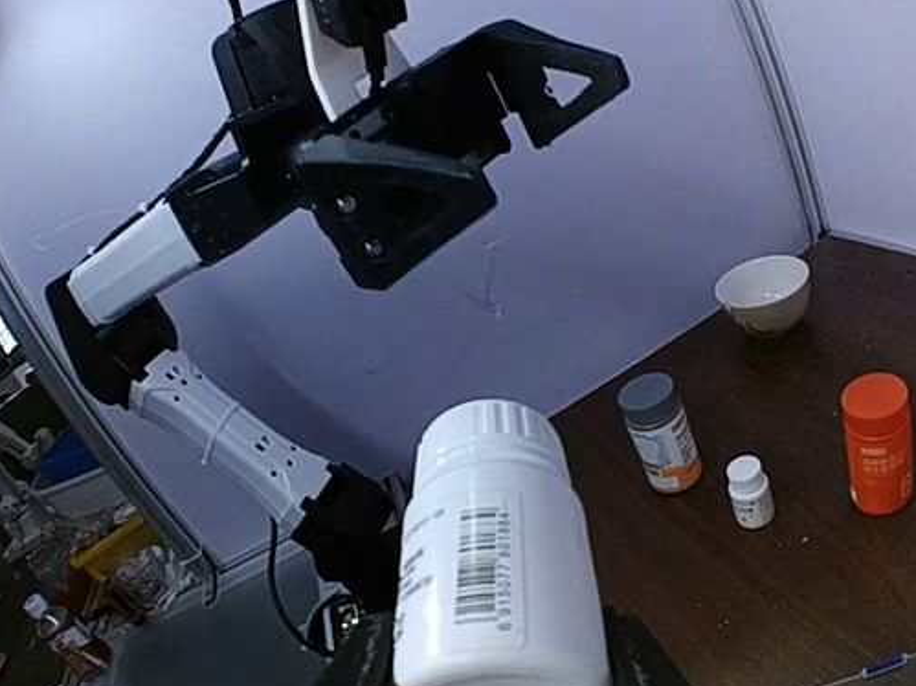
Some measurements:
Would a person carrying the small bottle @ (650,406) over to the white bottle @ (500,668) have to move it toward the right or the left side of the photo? left
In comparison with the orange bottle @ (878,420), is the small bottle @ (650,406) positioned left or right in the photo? left
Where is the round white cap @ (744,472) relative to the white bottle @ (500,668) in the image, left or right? right
